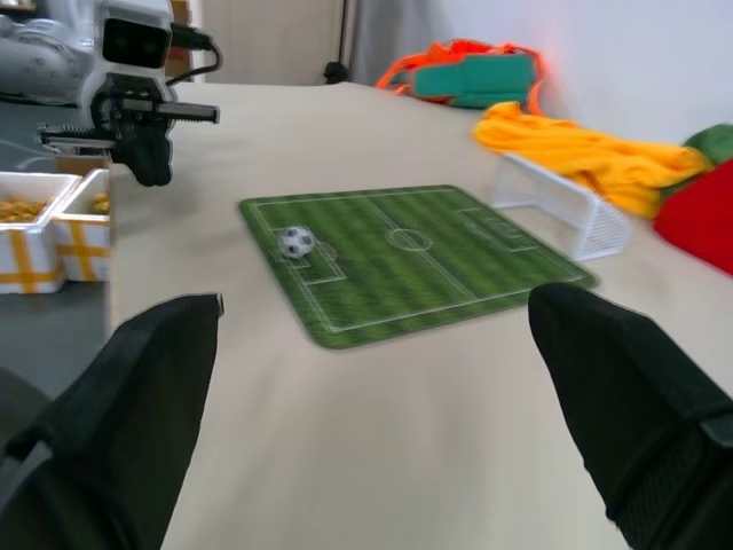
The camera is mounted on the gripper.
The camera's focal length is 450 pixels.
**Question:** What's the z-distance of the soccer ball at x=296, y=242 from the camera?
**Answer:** 13 inches

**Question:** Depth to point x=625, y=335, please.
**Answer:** 3 inches

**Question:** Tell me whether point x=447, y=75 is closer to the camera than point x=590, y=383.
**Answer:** no

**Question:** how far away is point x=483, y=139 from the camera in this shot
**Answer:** 26 inches

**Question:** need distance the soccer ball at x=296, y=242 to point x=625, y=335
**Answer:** 11 inches

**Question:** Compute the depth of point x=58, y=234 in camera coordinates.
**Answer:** 54 inches

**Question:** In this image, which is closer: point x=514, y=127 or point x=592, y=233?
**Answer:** point x=592, y=233

